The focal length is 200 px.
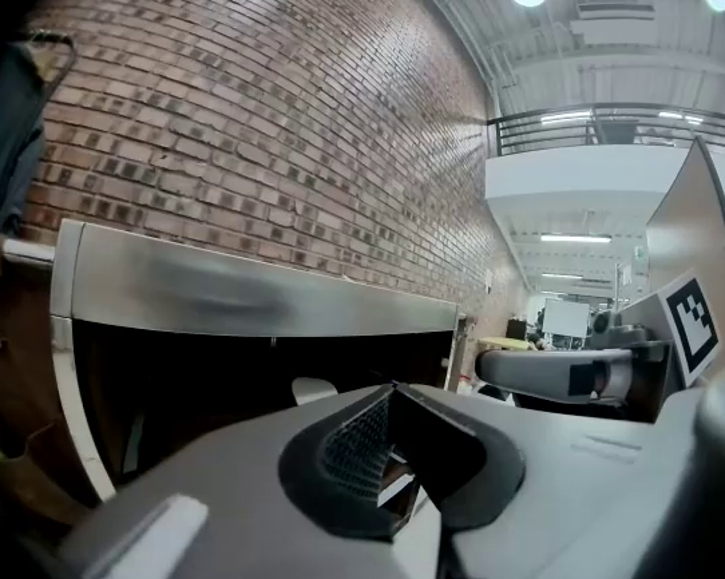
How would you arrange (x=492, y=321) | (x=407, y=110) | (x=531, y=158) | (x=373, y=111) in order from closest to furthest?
(x=373, y=111) → (x=407, y=110) → (x=531, y=158) → (x=492, y=321)

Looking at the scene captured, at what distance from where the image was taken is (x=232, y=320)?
18.4cm

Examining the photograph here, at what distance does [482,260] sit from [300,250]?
2236 mm

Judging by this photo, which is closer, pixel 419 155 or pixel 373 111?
pixel 373 111

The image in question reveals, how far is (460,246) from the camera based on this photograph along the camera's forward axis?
1.708 m

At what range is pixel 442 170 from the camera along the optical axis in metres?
1.397

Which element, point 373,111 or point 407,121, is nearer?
point 373,111

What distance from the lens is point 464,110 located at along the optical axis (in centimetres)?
173.6

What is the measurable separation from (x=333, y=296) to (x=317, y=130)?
0.829 metres

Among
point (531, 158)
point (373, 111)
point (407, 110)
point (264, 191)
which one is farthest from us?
point (531, 158)

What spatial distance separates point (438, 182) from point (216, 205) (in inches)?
56.03

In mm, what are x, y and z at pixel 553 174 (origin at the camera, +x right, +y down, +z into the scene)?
(2230, -1407, 1584)

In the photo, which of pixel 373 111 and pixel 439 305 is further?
pixel 373 111

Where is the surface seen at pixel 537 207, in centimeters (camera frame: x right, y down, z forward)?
(239.9, -116.2, 208.7)

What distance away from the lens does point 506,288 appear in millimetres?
3454

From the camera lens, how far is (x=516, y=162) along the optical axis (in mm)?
1927

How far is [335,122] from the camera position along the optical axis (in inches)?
29.89

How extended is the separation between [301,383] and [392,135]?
4.219 ft

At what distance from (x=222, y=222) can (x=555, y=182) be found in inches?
119.68

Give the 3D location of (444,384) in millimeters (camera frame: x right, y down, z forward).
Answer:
(252, 301, 565)

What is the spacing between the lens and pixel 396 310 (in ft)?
1.161

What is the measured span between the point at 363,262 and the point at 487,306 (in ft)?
7.852

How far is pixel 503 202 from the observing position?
2.186 meters
